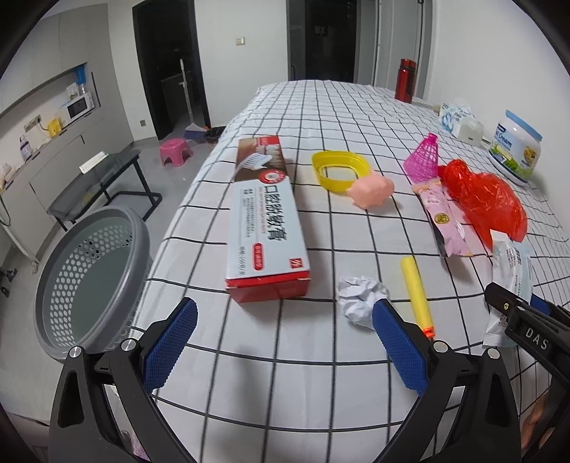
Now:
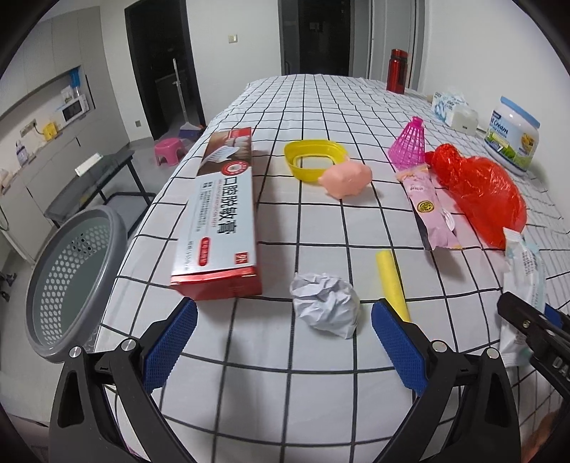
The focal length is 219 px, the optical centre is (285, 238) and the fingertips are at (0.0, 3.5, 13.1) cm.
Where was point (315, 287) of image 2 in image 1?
[356, 289]
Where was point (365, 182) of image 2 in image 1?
[388, 194]
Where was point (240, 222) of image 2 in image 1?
[289, 229]
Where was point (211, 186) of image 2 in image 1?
[252, 193]
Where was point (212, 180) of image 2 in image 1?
[252, 187]
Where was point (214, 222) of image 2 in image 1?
[263, 229]
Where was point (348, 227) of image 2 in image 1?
[375, 235]
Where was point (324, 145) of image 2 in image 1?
[347, 156]
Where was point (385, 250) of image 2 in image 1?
[408, 256]
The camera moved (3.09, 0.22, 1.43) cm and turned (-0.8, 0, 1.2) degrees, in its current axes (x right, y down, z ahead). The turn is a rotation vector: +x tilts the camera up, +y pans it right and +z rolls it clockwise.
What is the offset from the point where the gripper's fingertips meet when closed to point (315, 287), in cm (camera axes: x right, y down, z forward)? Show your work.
Same point in image 1: (356, 289)
Lens distortion: too large to triangulate
Estimated depth ~ 11.9 cm
Right of the camera = (x - centre x) * depth / focal length = (315 - 285) * 11.9 / 219 = 1.6 cm
Down from the camera = (y - centre y) * depth / focal length = (287 - 238) * 11.9 / 219 = 2.7 cm
Offset = (right, down, depth) - fingertips = (1.6, 2.7, 11.9) - (0.0, 3.5, 13.1) = (1.6, -0.8, -1.2) cm
Between the fingers? maybe
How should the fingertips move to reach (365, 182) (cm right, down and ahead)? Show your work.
Same point in image 1: (388, 194)
Lens distortion: too large to triangulate
Estimated depth ~ 19.2 cm
Right of the camera ~ 7.5 cm
Down from the camera ~ -5.3 cm
Offset = (right, down, depth) - fingertips = (7.5, -5.3, 19.2) - (0.0, 3.5, 13.1) = (7.5, -8.8, 6.1) cm
Between the fingers? no
